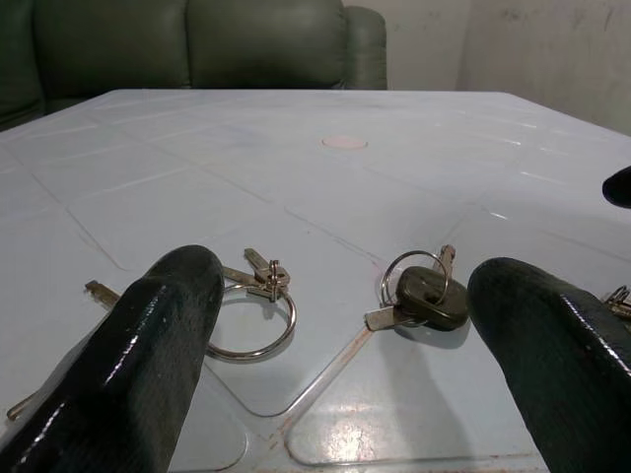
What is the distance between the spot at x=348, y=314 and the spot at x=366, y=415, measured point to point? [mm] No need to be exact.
Looks like 52 mm.
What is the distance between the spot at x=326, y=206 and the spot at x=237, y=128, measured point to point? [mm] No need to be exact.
Looks like 254 mm.
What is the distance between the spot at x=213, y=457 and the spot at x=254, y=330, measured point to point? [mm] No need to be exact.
Looks like 57 mm.
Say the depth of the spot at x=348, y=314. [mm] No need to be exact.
180 mm, roughly.
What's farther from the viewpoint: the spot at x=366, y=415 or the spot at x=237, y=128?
The spot at x=237, y=128 is further away.
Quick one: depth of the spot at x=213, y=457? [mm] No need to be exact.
Its depth is about 119 mm.
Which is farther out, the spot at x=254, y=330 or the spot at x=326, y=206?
It's the spot at x=326, y=206.
